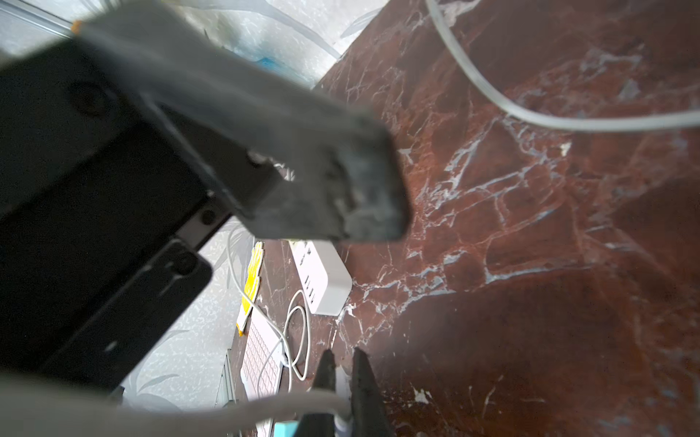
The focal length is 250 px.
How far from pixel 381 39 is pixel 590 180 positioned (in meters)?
0.298

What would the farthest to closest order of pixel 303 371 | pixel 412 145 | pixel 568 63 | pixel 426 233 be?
pixel 303 371, pixel 412 145, pixel 426 233, pixel 568 63

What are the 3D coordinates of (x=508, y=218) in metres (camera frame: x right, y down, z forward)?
(0.098, -0.001, 0.144)

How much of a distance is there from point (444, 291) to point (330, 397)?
0.413ft

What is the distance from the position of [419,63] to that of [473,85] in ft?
0.270

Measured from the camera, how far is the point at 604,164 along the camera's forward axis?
0.113 meters

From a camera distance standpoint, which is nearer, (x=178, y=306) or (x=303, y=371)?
(x=178, y=306)

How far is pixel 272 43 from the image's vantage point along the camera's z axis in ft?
1.698

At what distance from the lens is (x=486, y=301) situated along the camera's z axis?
5.73 inches

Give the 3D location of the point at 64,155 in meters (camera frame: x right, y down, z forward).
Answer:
(-0.064, -0.014, 0.057)

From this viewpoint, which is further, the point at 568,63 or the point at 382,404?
the point at 568,63

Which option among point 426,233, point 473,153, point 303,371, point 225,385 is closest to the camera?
point 473,153

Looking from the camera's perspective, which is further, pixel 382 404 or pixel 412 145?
pixel 412 145

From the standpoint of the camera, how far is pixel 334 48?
0.488m

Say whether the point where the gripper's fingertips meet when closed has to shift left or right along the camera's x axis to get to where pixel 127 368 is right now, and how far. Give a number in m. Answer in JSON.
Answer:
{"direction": "left", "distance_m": 0.065}

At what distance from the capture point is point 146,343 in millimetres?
76

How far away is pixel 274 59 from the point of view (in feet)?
1.842

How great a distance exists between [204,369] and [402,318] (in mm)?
837

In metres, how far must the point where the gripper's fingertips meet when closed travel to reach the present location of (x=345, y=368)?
0.177

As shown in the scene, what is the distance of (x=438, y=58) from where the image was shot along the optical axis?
22.4 centimetres

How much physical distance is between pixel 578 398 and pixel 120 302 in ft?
0.578

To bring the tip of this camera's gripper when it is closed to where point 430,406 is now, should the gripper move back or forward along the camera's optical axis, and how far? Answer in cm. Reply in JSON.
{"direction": "forward", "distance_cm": 6.7}

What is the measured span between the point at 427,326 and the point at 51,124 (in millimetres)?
198

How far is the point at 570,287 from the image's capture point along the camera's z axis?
11.5 cm

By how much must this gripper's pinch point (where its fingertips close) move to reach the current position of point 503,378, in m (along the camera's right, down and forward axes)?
(0.085, 0.028, 0.035)

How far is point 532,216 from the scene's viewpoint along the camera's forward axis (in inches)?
5.28

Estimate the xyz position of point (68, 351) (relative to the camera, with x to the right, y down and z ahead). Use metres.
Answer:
(-0.071, 0.032, 0.064)
